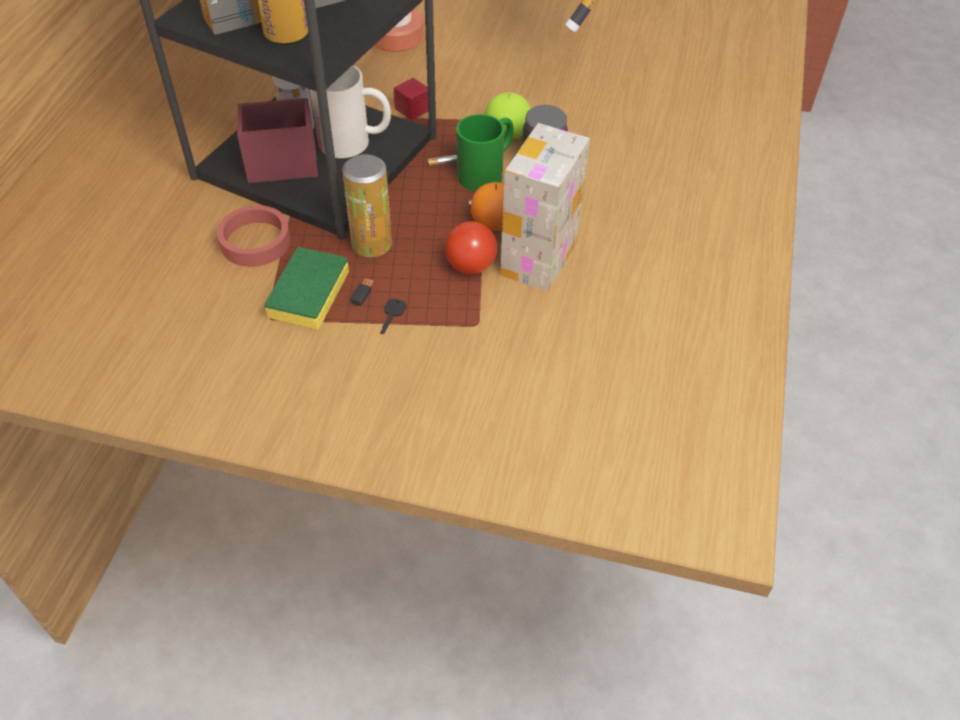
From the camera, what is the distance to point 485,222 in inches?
48.94

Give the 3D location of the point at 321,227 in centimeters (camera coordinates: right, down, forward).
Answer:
(-21.4, -17.9, 127.1)

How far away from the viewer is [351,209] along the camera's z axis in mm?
1179

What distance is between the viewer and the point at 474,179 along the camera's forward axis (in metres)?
1.309

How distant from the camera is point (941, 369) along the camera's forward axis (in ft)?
7.006

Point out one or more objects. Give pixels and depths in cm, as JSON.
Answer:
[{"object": "box", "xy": [542, 205], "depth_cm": 110.3}]

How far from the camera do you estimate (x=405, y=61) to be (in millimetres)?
1526

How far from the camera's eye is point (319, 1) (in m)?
1.169

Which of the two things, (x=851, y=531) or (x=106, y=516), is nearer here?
(x=106, y=516)

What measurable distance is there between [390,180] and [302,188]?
12.3 centimetres

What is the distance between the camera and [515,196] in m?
1.111

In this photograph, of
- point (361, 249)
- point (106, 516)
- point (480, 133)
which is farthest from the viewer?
point (106, 516)

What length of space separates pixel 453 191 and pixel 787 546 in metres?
1.022

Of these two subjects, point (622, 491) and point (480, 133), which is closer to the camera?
point (622, 491)

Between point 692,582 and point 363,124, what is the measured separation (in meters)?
1.055

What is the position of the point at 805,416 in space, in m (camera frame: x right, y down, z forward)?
(0.706, 0.123, 2.047)

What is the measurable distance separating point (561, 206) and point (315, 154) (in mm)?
403

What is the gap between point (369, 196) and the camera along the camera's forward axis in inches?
45.44
